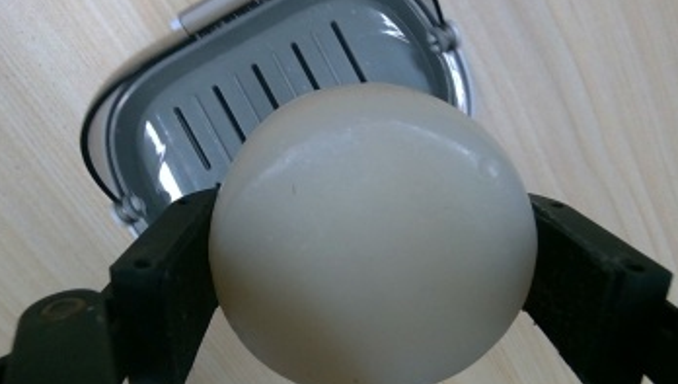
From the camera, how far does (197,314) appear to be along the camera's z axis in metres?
0.079

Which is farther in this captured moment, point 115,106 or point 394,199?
point 115,106

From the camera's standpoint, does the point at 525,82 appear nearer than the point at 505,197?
No

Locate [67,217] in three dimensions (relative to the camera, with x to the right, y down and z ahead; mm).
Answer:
(-124, 11, 188)

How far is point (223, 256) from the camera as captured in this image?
0.263ft

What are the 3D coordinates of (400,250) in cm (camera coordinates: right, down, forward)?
(1.1, 1.1, 7.7)

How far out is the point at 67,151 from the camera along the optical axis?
181 millimetres

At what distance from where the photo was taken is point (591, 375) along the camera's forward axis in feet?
0.240

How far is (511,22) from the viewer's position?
7.55 inches

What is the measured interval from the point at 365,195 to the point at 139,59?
0.482 ft

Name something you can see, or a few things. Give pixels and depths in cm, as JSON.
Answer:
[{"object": "grey soap dish", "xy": [207, 123], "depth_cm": 18.3}, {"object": "smooth cream oval soap bar", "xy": [373, 240], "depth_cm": 7.6}]

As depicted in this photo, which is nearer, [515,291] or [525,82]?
[515,291]

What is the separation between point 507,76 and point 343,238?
0.516 feet

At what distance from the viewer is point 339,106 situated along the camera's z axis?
74 millimetres

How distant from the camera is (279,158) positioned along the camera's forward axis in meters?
0.072

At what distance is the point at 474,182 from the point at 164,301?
0.055m

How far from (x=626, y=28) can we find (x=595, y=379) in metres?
0.189

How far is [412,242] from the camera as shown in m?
0.077
